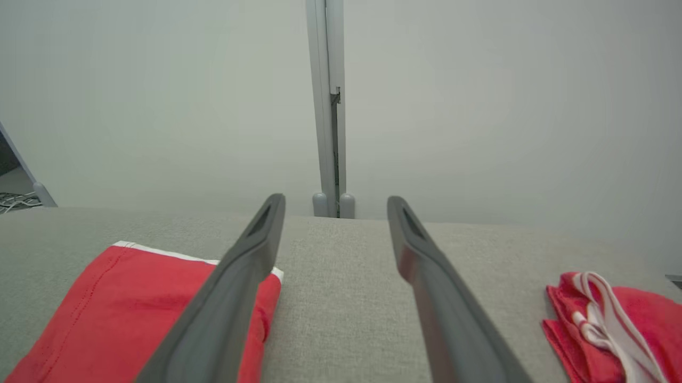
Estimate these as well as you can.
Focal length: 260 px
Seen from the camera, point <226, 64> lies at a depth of 0.542 m.
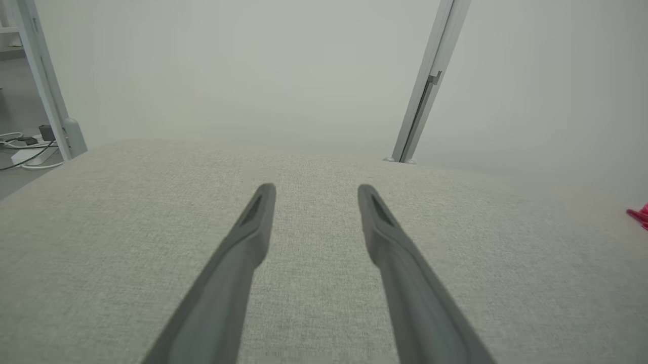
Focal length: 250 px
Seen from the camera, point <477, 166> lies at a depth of 0.776 m.
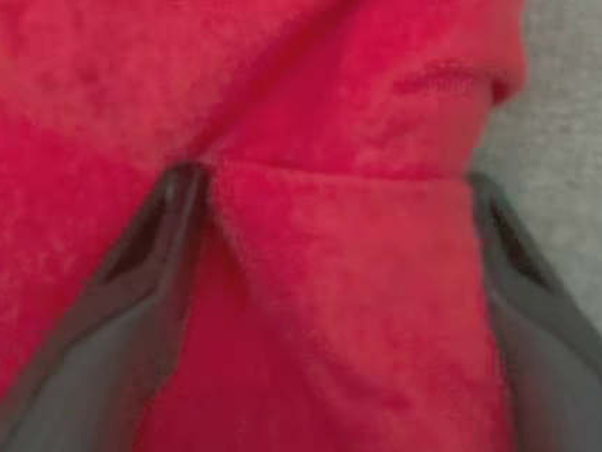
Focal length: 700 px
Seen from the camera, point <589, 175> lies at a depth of 0.090 m.
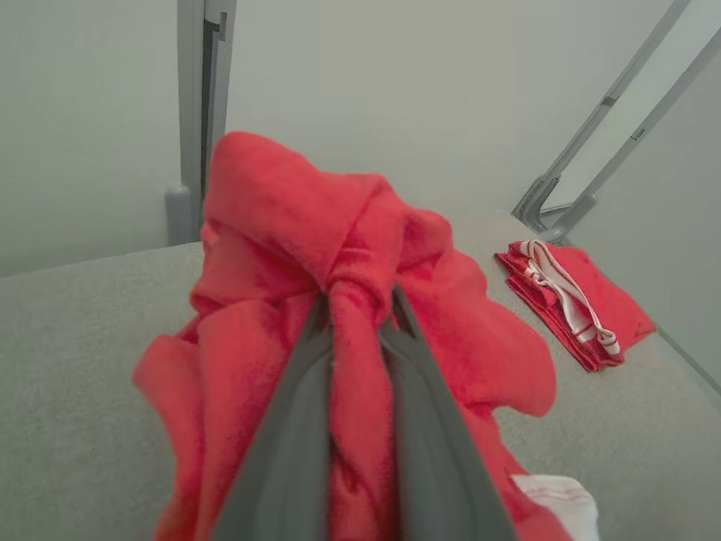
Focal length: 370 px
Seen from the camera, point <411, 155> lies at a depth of 0.802 m.
